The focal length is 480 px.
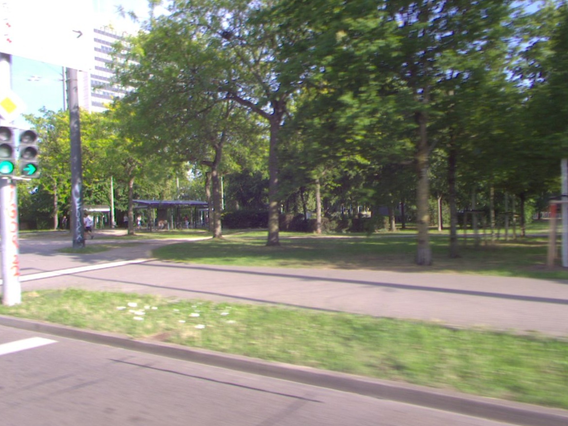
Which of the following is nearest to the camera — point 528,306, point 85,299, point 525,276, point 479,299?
point 528,306

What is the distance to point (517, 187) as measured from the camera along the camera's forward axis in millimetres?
21479

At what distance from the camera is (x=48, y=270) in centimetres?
1382

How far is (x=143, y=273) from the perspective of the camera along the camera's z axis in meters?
12.1

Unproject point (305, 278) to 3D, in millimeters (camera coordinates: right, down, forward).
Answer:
(449, 1305, 9947)

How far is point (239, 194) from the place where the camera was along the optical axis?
64021mm

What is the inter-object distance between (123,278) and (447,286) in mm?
7279

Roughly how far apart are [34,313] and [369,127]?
298 inches

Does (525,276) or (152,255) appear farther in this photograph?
(152,255)

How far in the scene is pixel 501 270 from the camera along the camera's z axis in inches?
412

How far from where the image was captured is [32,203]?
71.4 metres

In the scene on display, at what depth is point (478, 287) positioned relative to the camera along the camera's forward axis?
816cm

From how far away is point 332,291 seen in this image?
329 inches

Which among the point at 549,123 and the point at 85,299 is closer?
the point at 85,299

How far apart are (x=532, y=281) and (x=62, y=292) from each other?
29.2ft

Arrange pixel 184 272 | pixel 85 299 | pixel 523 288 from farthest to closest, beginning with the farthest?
pixel 184 272 > pixel 85 299 > pixel 523 288

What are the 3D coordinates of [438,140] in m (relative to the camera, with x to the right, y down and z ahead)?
(3.90, -1.76, 12.08)

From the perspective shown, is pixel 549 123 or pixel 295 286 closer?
pixel 295 286

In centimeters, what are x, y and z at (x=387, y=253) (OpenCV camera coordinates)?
(357, 133, 1644)

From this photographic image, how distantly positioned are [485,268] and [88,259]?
12.5 m

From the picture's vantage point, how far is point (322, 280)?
31.1 feet

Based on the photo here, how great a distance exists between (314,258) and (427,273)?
14.6 ft

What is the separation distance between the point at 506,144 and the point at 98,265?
471 inches
